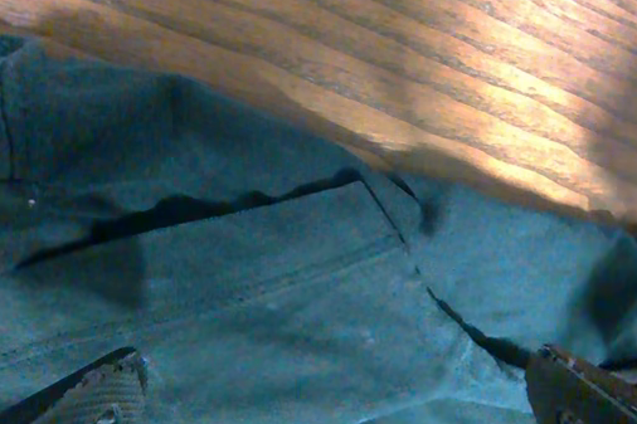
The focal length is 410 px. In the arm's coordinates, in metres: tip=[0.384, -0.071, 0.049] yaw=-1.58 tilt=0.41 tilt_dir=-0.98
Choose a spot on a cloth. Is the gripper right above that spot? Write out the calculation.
Cloth: pixel (319, 286)
Spot straight below the gripper: (293, 299)
Error right in the picture ≈ 0.009 m
Error up in the picture ≈ 0.004 m
Picture right, in the arm's axes = (cos(yaw), sin(yaw)) = (cos(-1.58), sin(-1.58)) = (-0.009, -1.000)
Picture up, in the arm's axes = (-sin(yaw), cos(yaw)) = (1.000, -0.009)
Move = error right * picture right + error up * picture up = 0.009 * (-0.009, -1.000) + 0.004 * (1.000, -0.009) = (0.004, -0.009) m
Goal = tip + move = (0.384, -0.071) + (0.004, -0.009) = (0.388, -0.080) m
Distance to move = sqrt(0.004^2 + (-0.009)^2) = 0.010 m
Lined up (within 0.02 m)? 0.010 < 0.02, so yes
